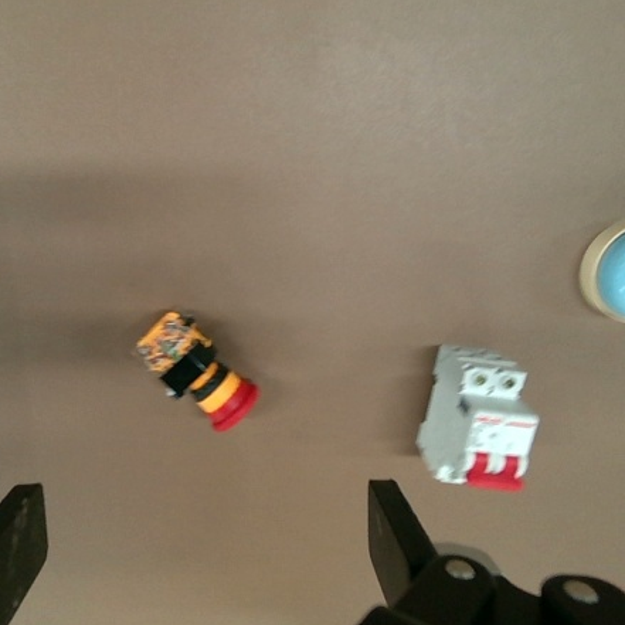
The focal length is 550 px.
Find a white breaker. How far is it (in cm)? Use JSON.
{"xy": [478, 417], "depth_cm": 30.1}
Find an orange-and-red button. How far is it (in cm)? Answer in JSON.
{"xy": [197, 370], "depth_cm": 32.9}
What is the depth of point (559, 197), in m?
0.331
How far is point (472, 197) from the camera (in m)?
0.331
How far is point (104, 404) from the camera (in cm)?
36.7
